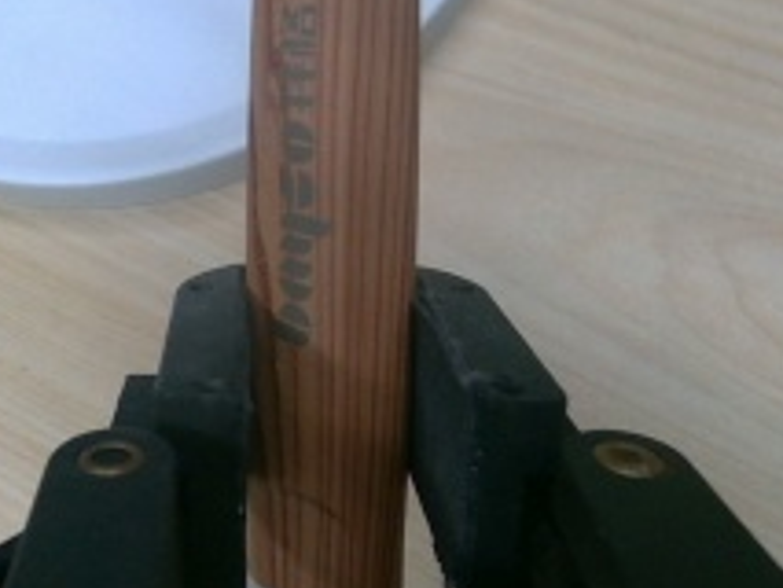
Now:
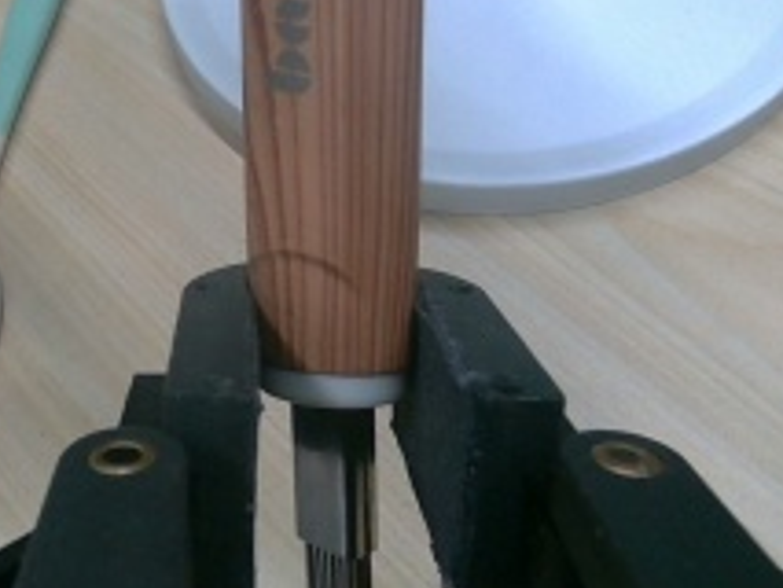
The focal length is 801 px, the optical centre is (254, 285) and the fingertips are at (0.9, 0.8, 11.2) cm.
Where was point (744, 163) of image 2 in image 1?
[451, 58]
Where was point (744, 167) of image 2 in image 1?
[451, 62]
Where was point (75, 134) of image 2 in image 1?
out of view
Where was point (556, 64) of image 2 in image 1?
[235, 1]
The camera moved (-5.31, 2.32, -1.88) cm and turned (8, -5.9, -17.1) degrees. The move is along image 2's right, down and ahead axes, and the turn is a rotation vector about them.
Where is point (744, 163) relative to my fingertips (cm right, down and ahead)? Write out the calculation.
Match in image 1: (451, 58)
Lens distortion: small
With the camera's turn undone = (451, 58) rotated by (-8, 5.9, 17.1) degrees = (577, 248)
Disparity in x = 577 - 744 = -167 px
Pixels from centre = 577 - 254 = 323 px
Depth = (focal length * move right - pixels from centre * move ahead) / disparity = (801 * (-5.31) - 323 * (-1.88)) / (-167) = (-4253.31 - (-607.24)) / (-167) = -3646.07 / (-167) = 21.8 cm
Right of the camera ≈ 13.5 cm
Down from the camera ≈ -3.3 cm
Offset = (right, down, depth) - fingertips = (13.5, -3.3, 21.8) - (0.9, 0.8, 11.2) = (12.6, -4.1, 10.6) cm
Between the fingers? no
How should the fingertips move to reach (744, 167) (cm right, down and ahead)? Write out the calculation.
Match in image 1: (451, 62)
Lens distortion: small
With the camera's turn undone = (451, 62) rotated by (-8, 5.9, 17.1) degrees = (576, 252)
Disparity in x = 576 - 744 = -168 px
Pixels from centre = 576 - 254 = 322 px
Depth = (focal length * move right - pixels from centre * move ahead) / disparity = (801 * (-5.31) - 322 * (-1.88)) / (-168) = (-4253.31 - (-605.36)) / (-168) = -3647.95 / (-168) = 21.7 cm
Right of the camera = (x - centre x) * depth / focal length = (744 - 254) * 21.7 / 801 = 13.3 cm
Down from the camera = (y - centre y) * depth / focal length = (167 - 285) * 21.7 / 801 = -3.2 cm
Offset = (right, down, depth) - fingertips = (13.3, -3.2, 21.7) - (0.9, 0.8, 11.2) = (12.4, -4.0, 10.5) cm
Between the fingers? no
